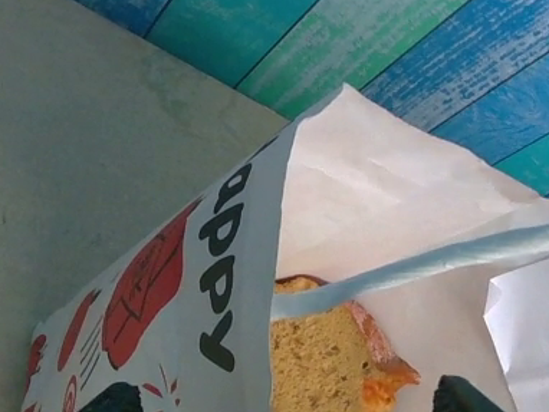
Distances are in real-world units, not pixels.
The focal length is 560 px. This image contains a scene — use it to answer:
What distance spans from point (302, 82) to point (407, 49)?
0.100 m

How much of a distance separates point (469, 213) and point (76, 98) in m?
0.307

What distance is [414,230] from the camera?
210mm

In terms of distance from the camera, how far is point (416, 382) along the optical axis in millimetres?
247

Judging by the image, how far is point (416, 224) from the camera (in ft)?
0.671

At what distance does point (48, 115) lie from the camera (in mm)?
388

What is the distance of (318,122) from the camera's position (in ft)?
0.482

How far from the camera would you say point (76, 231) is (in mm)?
366

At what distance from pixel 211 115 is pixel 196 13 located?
8.5 cm

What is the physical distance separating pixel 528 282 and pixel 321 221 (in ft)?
0.273

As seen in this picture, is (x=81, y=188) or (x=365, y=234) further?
(x=81, y=188)

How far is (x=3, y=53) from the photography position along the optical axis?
1.269ft

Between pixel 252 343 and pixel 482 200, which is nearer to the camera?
pixel 252 343

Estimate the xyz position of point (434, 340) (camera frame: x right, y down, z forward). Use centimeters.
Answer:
(7.0, 5.9, 24.2)

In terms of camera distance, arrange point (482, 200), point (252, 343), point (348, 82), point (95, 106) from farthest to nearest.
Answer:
point (348, 82)
point (95, 106)
point (482, 200)
point (252, 343)

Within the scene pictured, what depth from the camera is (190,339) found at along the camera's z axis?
0.133m

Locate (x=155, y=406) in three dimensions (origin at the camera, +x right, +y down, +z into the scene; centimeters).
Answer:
(-3.1, 5.3, 14.7)
